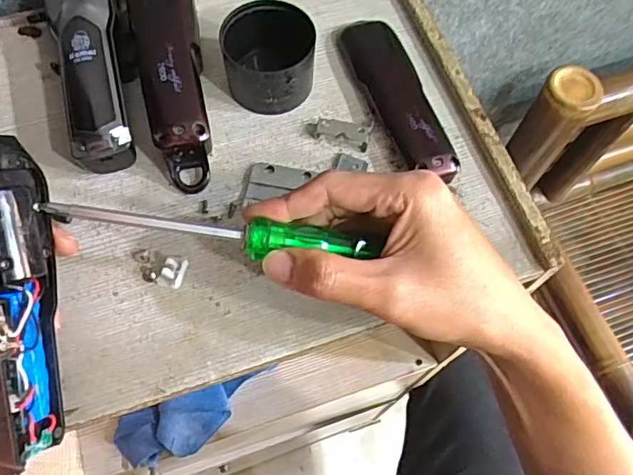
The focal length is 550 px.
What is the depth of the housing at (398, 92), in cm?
37.7
